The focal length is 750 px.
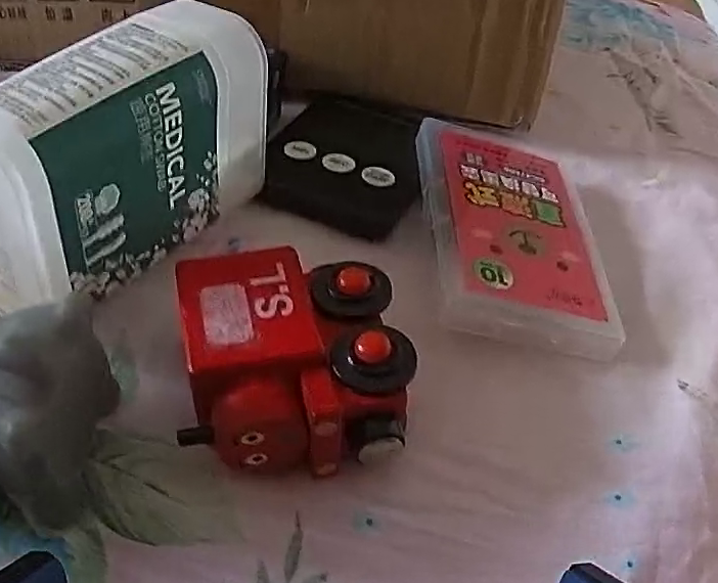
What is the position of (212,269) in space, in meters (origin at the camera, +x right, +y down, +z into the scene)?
(-0.035, -0.005, 0.179)

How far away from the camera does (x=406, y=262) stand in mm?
230

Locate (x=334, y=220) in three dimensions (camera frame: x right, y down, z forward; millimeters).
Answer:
(-7, -22, 235)

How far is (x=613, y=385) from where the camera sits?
0.659 ft

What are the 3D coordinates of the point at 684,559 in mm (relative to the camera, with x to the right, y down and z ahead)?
(78, 61, 162)

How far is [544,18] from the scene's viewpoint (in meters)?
0.248

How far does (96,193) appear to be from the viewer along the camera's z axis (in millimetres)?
174

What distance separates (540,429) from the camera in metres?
0.187

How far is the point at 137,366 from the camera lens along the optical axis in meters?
0.189

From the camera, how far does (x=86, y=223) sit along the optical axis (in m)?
0.175

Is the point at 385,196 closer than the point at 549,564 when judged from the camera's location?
No

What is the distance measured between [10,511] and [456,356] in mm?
119

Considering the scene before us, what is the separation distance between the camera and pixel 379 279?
182 mm

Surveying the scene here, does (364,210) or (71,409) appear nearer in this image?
(71,409)

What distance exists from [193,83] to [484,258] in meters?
0.091

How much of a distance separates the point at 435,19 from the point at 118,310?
0.147 meters

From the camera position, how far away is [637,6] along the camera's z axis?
1.456ft

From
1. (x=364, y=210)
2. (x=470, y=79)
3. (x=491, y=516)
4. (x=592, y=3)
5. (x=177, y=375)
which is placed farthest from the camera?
(x=592, y=3)

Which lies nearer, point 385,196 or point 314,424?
point 314,424

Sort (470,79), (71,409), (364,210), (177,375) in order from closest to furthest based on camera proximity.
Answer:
(71,409)
(177,375)
(364,210)
(470,79)

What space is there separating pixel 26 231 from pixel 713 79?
1.179ft

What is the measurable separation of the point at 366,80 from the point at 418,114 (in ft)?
0.080

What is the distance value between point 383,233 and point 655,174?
124 millimetres
